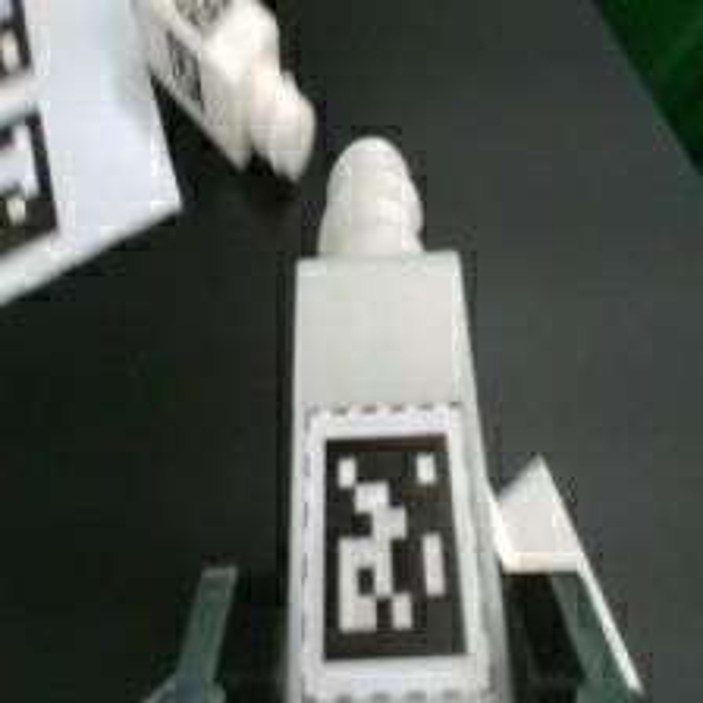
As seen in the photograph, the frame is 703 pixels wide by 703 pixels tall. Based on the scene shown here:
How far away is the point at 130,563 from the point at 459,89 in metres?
0.201

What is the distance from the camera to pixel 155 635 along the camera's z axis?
17.2cm

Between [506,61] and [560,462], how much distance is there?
13.4 centimetres

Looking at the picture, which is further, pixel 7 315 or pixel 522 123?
pixel 522 123

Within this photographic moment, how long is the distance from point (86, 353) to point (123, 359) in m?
0.015

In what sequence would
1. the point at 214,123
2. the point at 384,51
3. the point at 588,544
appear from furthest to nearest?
the point at 384,51 → the point at 214,123 → the point at 588,544

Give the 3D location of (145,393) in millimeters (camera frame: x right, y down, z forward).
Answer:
(-84, 11, 197)

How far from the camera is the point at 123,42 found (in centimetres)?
25.0

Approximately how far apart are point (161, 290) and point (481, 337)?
0.457 feet

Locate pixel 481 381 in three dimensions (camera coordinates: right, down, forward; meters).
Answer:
(0.054, 0.009, 0.214)

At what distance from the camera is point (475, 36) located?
27.7 centimetres

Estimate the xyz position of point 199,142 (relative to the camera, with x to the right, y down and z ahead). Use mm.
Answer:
(-75, -55, 237)

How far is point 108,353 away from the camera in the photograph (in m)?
0.201

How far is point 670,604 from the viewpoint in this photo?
0.194 meters

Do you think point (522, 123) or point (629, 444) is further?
point (522, 123)

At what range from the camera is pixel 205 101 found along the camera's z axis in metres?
0.226

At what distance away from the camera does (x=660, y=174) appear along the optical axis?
260mm

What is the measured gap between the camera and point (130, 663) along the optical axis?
169mm

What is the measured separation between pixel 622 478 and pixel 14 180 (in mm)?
272

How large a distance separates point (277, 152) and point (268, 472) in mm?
79

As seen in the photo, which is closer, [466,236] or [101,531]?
[101,531]

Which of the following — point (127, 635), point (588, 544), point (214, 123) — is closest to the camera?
point (127, 635)

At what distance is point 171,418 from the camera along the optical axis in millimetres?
195
